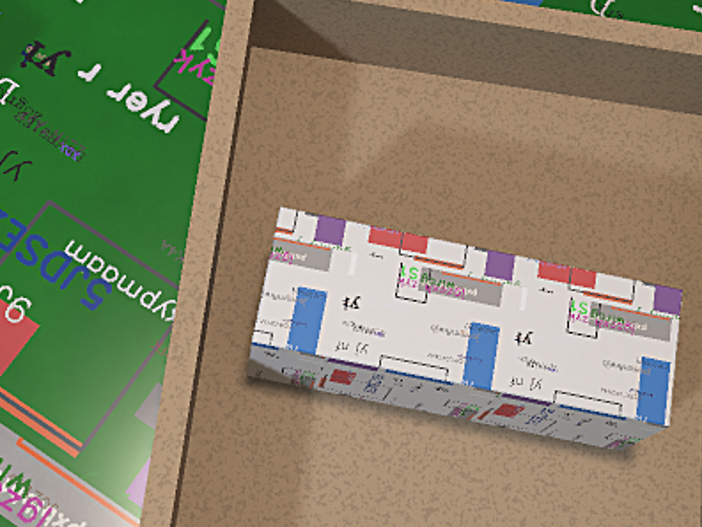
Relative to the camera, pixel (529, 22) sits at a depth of 69.0cm.
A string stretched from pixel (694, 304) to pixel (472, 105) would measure 16.8cm.
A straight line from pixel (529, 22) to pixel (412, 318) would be 17.9cm long.
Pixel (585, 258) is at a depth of 73.2cm.
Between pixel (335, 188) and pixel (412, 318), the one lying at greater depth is pixel (335, 188).
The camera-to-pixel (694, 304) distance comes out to 73.1cm.
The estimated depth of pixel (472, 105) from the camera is 75.2cm.
